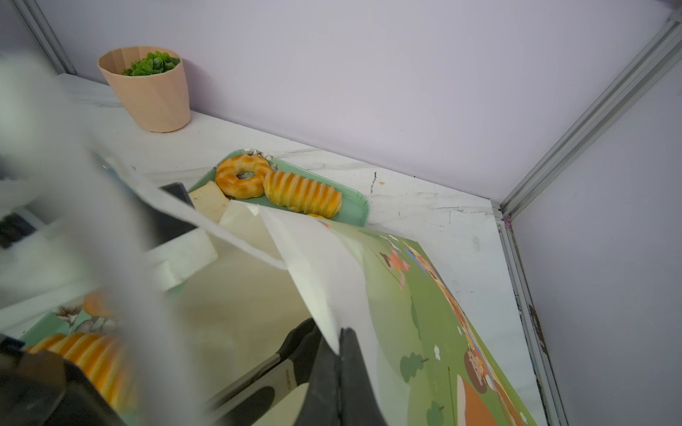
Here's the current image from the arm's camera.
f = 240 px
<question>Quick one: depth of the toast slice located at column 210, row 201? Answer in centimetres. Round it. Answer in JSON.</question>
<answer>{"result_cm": 40}</answer>
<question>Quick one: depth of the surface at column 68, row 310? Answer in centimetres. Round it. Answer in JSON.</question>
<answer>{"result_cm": 29}</answer>
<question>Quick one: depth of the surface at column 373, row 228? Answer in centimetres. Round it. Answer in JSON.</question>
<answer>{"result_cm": 45}</answer>
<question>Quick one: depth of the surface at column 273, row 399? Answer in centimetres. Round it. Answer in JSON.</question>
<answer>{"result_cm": 14}</answer>
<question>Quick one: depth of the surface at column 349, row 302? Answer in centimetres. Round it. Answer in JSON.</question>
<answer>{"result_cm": 11}</answer>
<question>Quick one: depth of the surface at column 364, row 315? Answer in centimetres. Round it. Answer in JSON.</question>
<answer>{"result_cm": 12}</answer>
